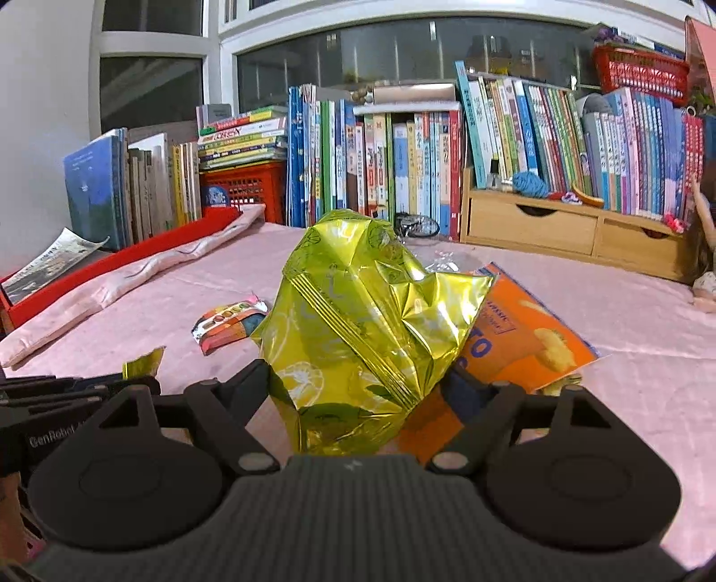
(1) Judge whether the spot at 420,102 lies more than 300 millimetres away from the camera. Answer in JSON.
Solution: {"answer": true}
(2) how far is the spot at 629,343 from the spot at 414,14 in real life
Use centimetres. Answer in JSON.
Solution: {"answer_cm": 79.4}
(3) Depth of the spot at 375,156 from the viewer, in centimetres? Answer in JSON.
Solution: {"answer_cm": 61.0}
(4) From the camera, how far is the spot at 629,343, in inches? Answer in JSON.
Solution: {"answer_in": 9.8}
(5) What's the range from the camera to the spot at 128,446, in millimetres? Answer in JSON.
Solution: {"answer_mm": 52}
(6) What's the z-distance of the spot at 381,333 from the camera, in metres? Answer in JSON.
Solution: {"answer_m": 0.120}
